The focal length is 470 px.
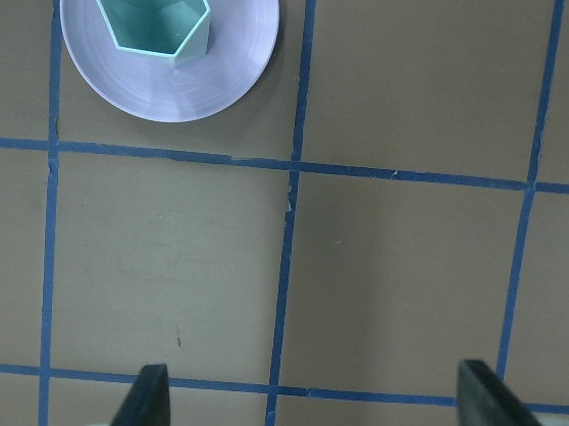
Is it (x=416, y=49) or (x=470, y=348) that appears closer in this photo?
(x=416, y=49)

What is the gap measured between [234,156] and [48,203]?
193 mm

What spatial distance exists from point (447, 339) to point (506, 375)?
0.077m

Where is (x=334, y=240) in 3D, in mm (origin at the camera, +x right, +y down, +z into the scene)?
(52, 28, 487)

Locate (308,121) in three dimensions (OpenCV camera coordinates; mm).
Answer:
(24, -91, 469)

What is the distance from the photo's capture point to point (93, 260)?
481 mm

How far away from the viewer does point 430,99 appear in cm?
46.9

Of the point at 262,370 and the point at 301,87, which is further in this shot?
the point at 262,370

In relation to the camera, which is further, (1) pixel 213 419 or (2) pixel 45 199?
(1) pixel 213 419

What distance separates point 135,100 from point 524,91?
38.1 cm

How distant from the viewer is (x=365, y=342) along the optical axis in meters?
0.503

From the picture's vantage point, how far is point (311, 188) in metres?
0.478

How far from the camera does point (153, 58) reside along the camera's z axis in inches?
17.72

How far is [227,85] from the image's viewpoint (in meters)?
0.448

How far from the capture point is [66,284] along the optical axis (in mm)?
484

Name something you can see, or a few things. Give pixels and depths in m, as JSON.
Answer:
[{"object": "plate", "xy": [240, 28], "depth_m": 0.449}, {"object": "cup", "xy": [153, 9], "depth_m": 0.435}]

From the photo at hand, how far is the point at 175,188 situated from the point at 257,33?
17.0 centimetres

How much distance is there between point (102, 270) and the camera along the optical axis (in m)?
0.483
